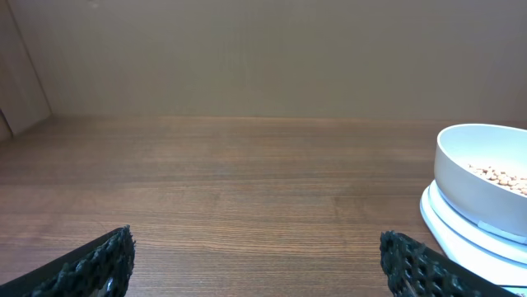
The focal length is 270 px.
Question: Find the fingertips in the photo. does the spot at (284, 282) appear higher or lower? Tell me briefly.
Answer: In the photo, the spot at (284, 282) appears lower than the fingertips.

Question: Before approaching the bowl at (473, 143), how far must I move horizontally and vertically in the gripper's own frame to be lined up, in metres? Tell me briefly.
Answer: You'd move 0.275 metres right and 0.076 metres down.

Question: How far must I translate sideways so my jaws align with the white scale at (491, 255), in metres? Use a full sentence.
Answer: The lateral offset of the white scale at (491, 255) from the gripper fingertips is 0.225 metres right.

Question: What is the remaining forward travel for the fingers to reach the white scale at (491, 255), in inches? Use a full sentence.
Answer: Only counting the approach direction, the white scale at (491, 255) is forward of the fingertip plane by 4.7 inches.

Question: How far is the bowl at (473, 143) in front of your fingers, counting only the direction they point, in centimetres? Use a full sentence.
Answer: The forward distance from the fingertips along the gripper's axis to the bowl at (473, 143) is 24.7 centimetres.

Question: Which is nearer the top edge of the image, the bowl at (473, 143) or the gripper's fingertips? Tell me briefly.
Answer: The bowl at (473, 143) is nearer the top of the image than the gripper's fingertips.

